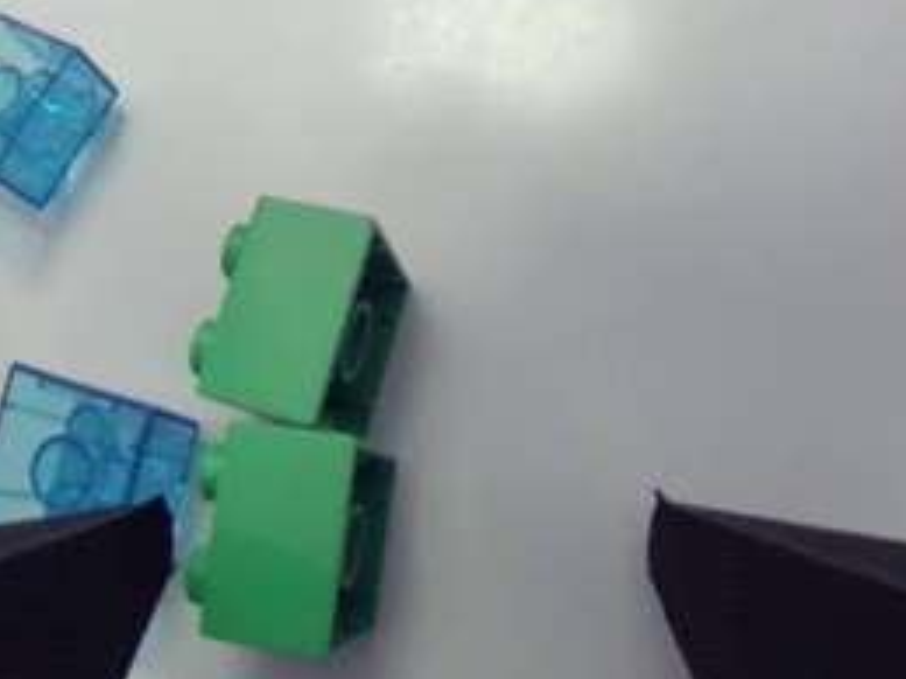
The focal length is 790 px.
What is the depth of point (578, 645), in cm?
12.2
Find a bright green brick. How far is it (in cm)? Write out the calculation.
Location: (295, 341)
Endpoints: (272, 414), (330, 212)
Span in the image = √((330 − 272)² + (414 − 212)²) = 210 px
Real span ≈ 3.0 cm
Distance from the camera = focal length × real span / span in the image = 790 × 3.0 / 210 = 11.3 cm
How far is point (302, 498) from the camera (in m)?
0.105
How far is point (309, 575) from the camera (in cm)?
10.2
